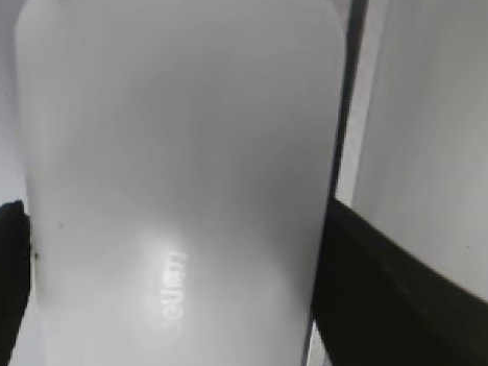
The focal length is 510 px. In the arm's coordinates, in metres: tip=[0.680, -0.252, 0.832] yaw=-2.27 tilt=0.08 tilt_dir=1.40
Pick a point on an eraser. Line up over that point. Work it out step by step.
Eraser: pixel (175, 220)
Spot straight below the gripper: (166, 234)
Error right in the image ≈ 0.003 m
Error up in the image ≈ 0.013 m
Image right, in the arm's axes = (cos(yaw), sin(yaw)) = (cos(-2.27), sin(-2.27)) = (-0.644, -0.765)
Image up, in the arm's axes = (-sin(yaw), cos(yaw)) = (0.765, -0.644)
Move = error right × image right + error up × image up = 0.003 × (-0.644, -0.765) + 0.013 × (0.765, -0.644) = (0.008, -0.011) m
New position = tip + move = (0.680, -0.252) + (0.008, -0.011) = (0.688, -0.263) m
Length of the move = √(0.008² + (-0.011)²) = 0.014 m
Lined up before the move (within 0.02 m)? 0.014 < 0.02, so yes
